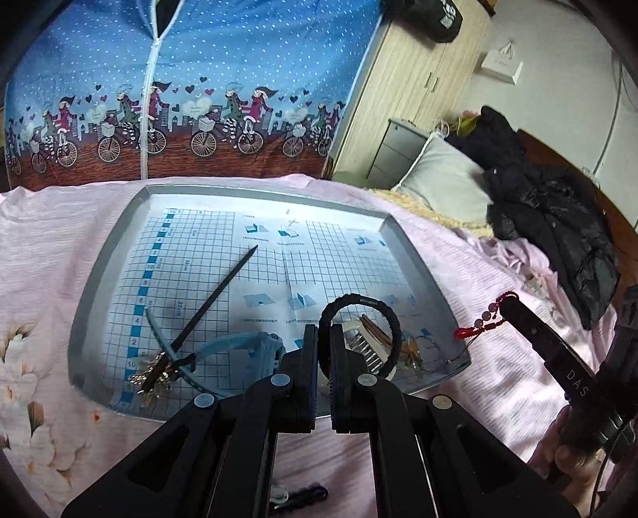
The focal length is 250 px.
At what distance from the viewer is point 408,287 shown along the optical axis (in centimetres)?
30.3

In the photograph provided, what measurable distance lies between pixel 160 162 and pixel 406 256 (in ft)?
2.770

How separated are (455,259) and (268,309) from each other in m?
0.310

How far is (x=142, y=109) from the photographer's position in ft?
1.625

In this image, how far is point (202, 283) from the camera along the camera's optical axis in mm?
207

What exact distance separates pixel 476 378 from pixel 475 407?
1.50 inches

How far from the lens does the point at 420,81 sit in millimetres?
867

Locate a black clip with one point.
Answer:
(303, 496)

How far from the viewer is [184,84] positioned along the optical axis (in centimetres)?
51.0

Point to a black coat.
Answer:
(558, 223)

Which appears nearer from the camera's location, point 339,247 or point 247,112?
point 339,247

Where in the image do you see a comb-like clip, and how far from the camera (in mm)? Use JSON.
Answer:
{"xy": [367, 343], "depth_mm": 192}

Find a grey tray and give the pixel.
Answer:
(104, 255)

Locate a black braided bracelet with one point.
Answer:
[395, 335]

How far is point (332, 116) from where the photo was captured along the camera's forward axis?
0.882 metres

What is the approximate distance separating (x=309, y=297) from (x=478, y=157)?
87.7 centimetres

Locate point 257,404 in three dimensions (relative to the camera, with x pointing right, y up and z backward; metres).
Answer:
(-0.018, -0.039, -0.061)

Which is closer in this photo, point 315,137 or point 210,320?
point 210,320

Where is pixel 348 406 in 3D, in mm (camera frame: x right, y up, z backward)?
(9, -42, -66)

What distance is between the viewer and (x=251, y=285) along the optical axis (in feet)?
0.741

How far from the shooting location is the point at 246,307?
208 mm

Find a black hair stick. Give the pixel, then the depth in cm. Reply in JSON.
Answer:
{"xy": [215, 297], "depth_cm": 19.7}
